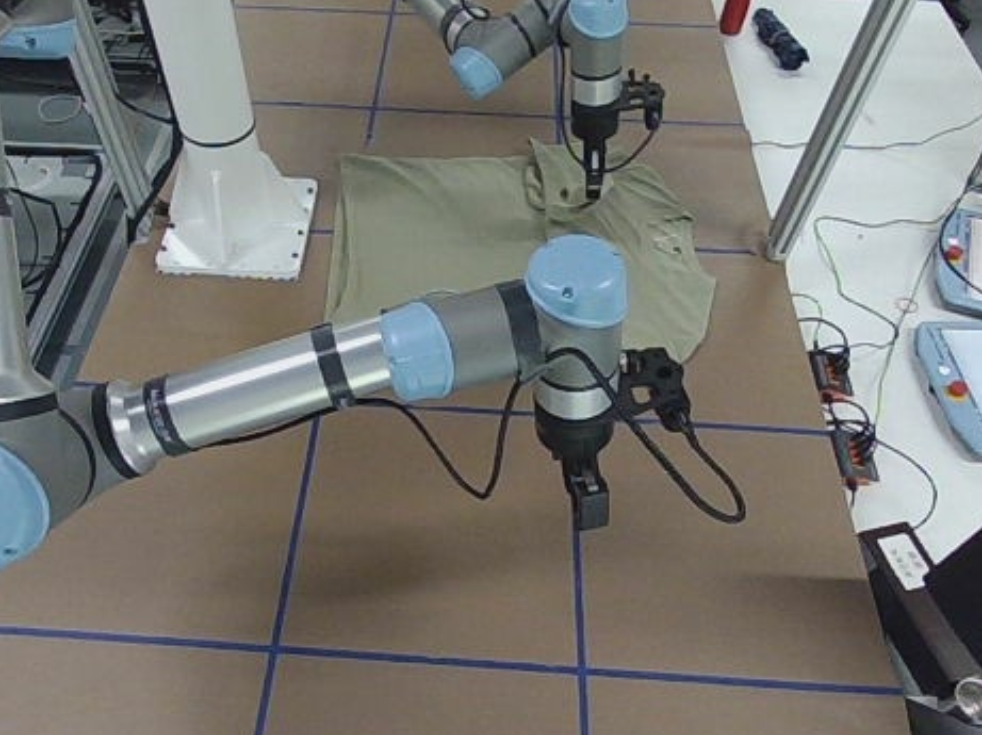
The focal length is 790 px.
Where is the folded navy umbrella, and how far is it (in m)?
(778, 37), 2.033 m
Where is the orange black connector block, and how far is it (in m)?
(829, 365), 1.381 m
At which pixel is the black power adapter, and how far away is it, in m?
(897, 559), 1.137 m
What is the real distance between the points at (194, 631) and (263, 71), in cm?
132.9
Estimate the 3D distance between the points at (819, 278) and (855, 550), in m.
0.682
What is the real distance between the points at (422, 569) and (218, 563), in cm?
28.5
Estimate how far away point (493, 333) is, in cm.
59.6
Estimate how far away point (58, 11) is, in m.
0.669
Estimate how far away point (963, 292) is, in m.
1.491
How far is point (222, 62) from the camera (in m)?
1.172
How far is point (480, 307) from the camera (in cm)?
60.2
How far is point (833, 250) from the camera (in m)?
1.618
